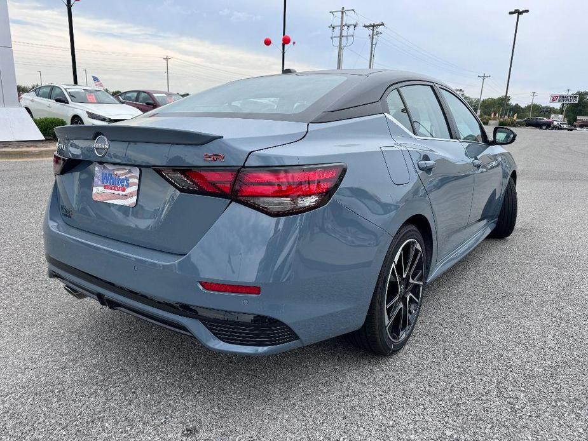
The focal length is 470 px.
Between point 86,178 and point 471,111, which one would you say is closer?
point 86,178

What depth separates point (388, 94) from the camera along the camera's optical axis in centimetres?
267

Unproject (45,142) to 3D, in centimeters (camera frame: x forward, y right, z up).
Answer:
(1212, -641, 201)

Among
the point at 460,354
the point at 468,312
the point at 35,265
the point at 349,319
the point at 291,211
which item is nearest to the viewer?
the point at 291,211

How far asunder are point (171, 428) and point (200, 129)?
1.25 m

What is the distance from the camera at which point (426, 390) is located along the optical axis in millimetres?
2236

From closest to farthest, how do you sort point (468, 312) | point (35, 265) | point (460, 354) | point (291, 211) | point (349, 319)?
point (291, 211), point (349, 319), point (460, 354), point (468, 312), point (35, 265)

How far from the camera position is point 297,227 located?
5.95ft

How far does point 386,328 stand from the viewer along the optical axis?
2393 millimetres

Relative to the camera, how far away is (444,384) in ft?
7.51

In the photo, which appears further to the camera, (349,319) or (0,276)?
(0,276)

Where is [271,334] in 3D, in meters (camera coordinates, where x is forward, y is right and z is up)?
(1.90, -0.09, -0.46)

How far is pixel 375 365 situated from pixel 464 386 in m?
0.44

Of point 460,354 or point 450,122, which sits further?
point 450,122

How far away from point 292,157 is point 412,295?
1.28 meters

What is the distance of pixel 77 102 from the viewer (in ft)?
44.2

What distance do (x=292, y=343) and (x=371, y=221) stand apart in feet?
2.08

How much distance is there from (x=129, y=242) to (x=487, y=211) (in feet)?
10.2

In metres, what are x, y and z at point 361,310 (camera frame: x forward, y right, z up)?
(2.18, 0.31, -0.42)

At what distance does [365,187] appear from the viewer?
6.81 feet

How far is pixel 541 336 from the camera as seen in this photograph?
2.82 metres

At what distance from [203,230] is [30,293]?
6.59 ft

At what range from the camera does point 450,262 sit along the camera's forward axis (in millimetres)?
3234
